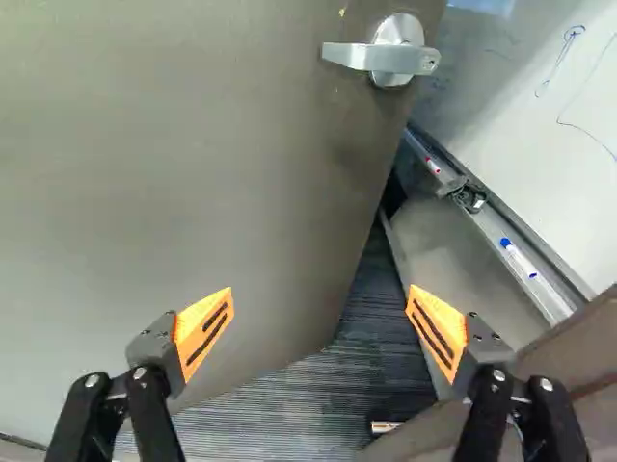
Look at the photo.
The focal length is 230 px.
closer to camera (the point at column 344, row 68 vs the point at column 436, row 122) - The point at column 344, row 68
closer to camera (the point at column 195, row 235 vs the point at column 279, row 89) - The point at column 279, row 89
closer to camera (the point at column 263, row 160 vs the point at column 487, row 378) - The point at column 487, row 378
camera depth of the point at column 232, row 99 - 28.1 cm
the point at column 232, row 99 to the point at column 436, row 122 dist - 104.4 cm
